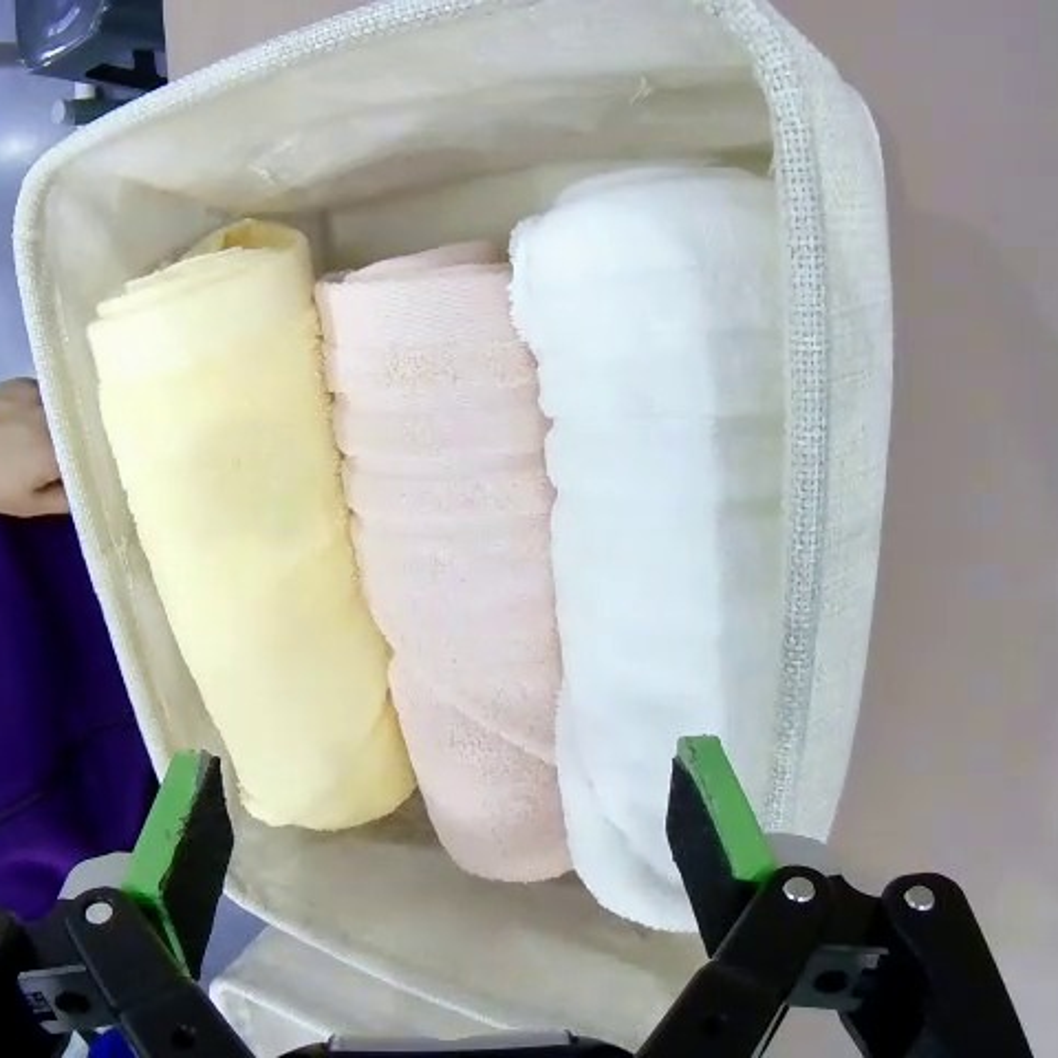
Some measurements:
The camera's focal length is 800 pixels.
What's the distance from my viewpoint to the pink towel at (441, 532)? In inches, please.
Roughly 9.0 in.
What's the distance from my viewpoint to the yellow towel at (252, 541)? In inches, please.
Roughly 9.4 in.
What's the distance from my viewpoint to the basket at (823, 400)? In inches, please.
Roughly 4.6 in.
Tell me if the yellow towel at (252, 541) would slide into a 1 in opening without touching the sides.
No
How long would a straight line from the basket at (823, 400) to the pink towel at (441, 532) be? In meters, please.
It's about 0.129 m.
